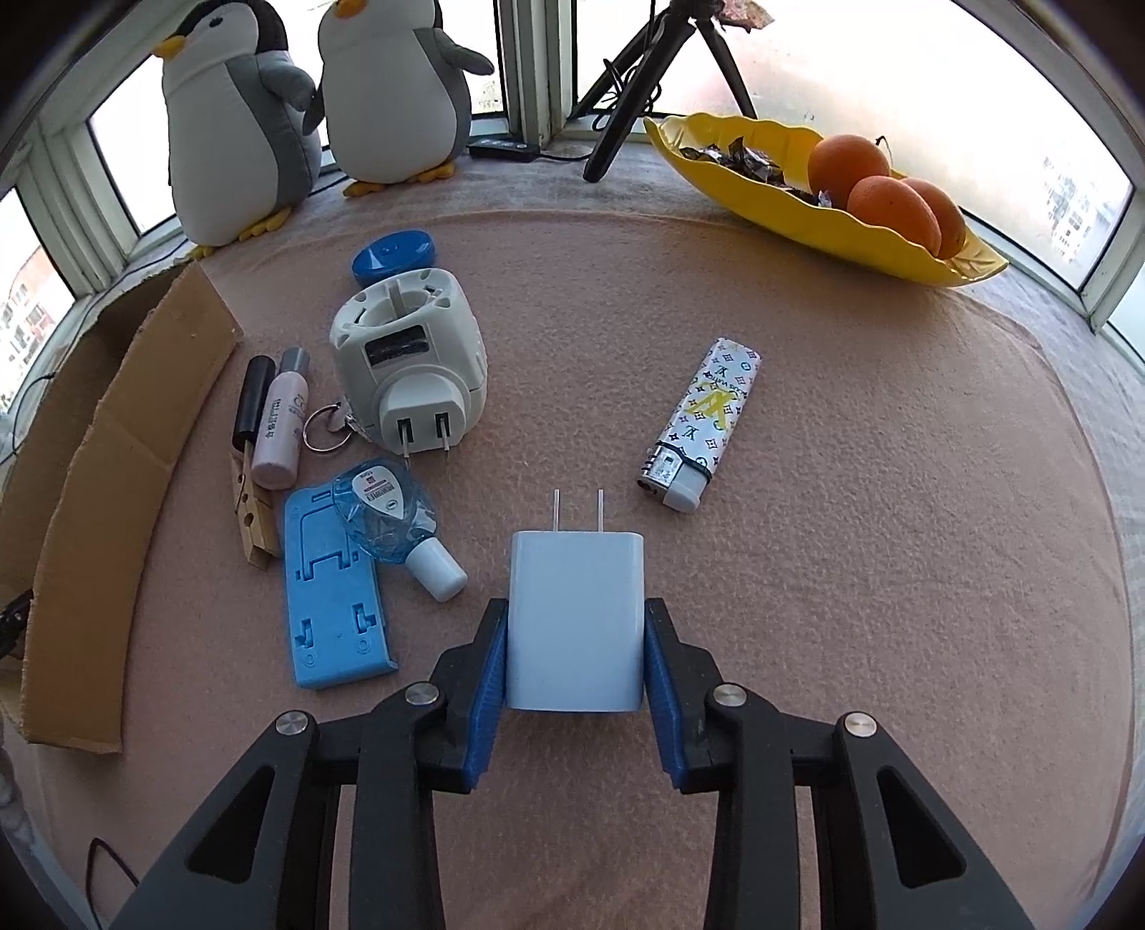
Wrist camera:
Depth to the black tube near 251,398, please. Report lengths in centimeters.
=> Approximately 16.1 cm
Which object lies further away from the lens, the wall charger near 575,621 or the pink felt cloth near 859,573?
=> The pink felt cloth
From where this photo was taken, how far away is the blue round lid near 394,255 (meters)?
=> Approximately 0.206 m
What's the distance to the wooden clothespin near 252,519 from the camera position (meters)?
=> Approximately 0.141 m
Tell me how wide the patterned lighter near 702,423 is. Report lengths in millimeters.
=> Approximately 23 mm
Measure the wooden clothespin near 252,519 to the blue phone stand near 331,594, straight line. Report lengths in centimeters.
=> Approximately 5.2 cm
